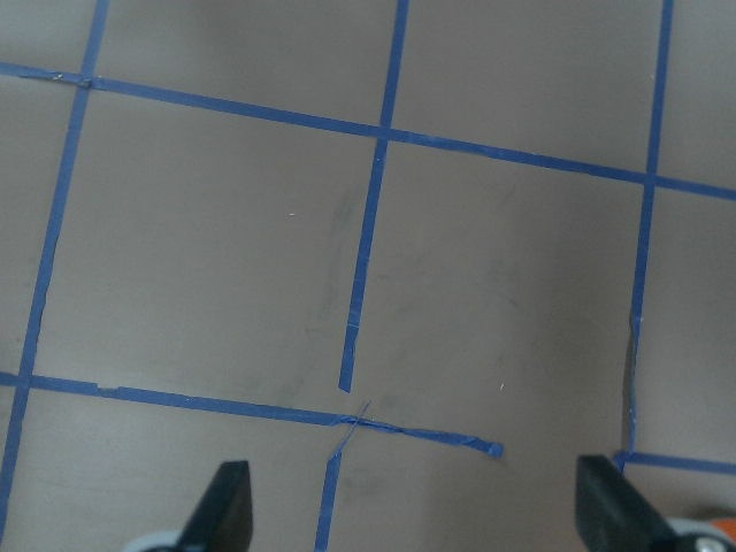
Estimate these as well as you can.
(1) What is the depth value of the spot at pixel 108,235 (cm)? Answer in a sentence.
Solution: From where the picture was taken, the spot at pixel 108,235 is about 42.1 cm away.
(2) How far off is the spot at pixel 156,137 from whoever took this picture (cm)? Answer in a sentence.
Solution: In this image, the depth of the spot at pixel 156,137 is roughly 42.8 cm.
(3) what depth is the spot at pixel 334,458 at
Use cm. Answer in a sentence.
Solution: In this image, the depth of the spot at pixel 334,458 is roughly 42.9 cm.
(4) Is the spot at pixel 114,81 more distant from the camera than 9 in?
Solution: yes
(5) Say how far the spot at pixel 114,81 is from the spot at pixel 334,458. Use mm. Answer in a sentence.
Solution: The real-world distance between the spot at pixel 114,81 and the spot at pixel 334,458 is approximately 350 mm.
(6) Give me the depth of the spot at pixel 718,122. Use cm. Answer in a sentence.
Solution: In camera coordinates, the spot at pixel 718,122 has a depth of 47.1 cm.
